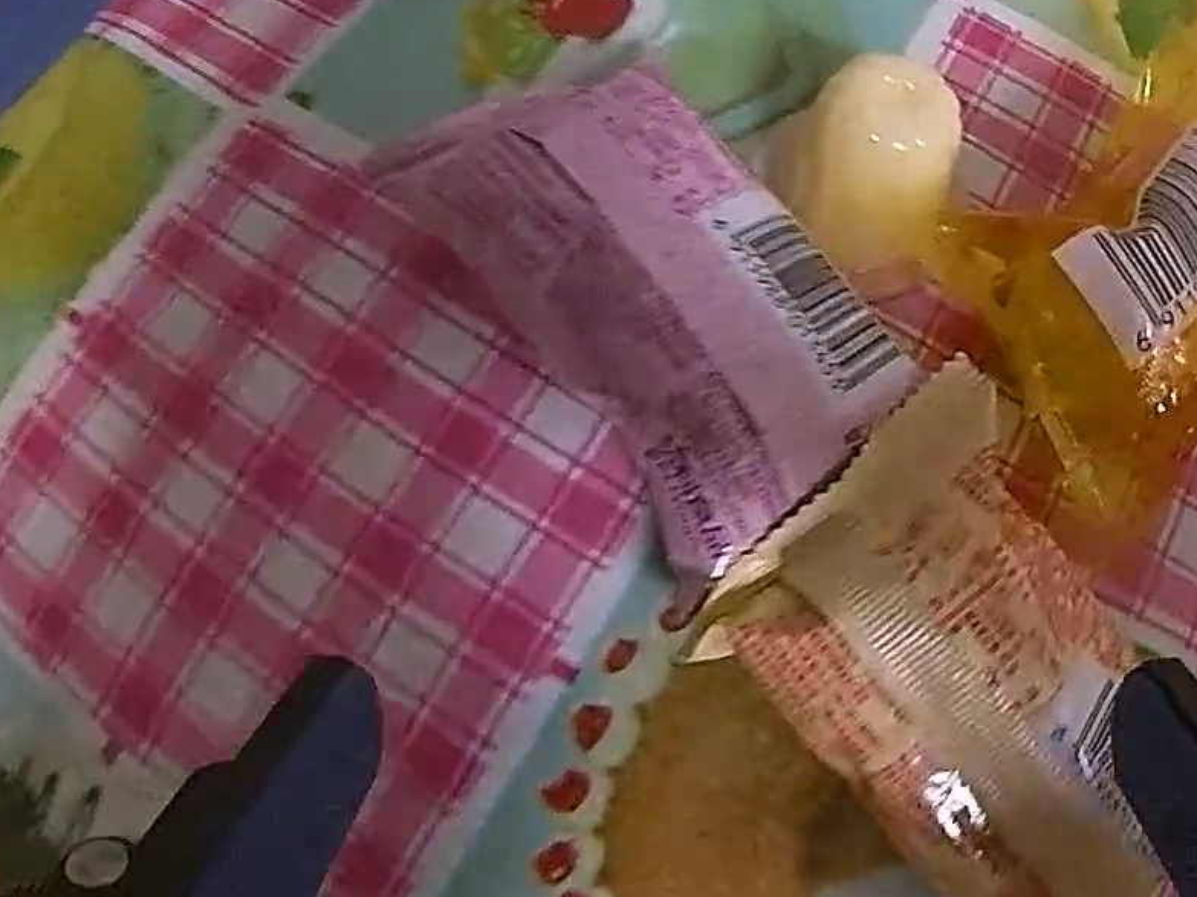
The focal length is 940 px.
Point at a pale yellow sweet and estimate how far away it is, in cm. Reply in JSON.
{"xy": [884, 130], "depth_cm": 16.0}
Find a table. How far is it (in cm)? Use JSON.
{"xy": [288, 413], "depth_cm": 16.2}
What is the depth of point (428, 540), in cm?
15.9
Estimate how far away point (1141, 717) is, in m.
0.100
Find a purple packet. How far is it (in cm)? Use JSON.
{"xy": [655, 260], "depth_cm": 14.1}
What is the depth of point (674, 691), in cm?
15.6
